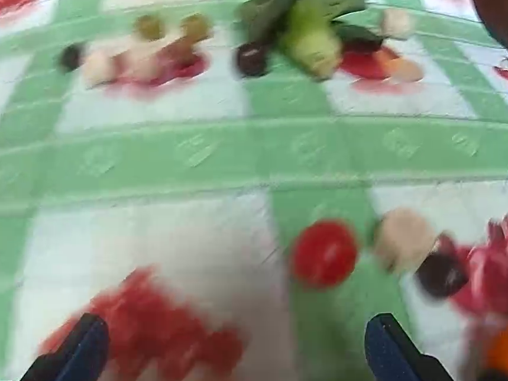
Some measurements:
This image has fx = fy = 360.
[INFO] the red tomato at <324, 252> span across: 3 cm.
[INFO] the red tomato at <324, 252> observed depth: 14 cm.
